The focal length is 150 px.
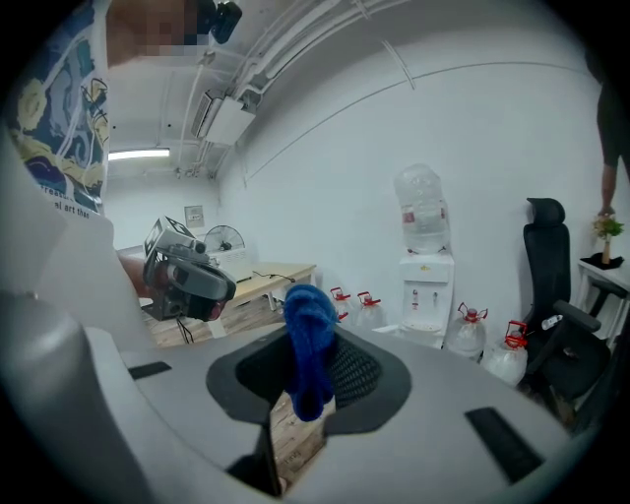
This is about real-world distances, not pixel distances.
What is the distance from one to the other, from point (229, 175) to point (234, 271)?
2.617 metres

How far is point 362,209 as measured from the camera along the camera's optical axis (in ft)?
3.851

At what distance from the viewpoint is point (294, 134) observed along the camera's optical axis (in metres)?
1.456

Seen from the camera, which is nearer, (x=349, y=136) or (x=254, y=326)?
(x=349, y=136)

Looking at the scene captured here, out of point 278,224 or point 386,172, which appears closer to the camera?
point 386,172

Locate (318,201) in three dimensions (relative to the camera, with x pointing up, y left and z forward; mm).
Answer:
(484, -26, 1440)

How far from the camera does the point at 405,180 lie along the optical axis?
727 millimetres

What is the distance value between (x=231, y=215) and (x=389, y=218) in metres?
3.012

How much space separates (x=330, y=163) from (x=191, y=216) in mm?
3416

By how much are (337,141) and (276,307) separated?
2259 millimetres

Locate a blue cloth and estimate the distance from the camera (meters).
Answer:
[309,324], 0.089 meters

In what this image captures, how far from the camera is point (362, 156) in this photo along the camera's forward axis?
3.521 feet

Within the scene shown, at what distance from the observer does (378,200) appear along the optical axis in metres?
1.078

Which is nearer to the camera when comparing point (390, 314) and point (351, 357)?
point (351, 357)

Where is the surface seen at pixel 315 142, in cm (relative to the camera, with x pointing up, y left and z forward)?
(109.3, 0.4, 131.7)

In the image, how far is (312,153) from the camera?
136.6cm

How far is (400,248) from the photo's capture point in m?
1.038

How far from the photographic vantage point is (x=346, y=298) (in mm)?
1236
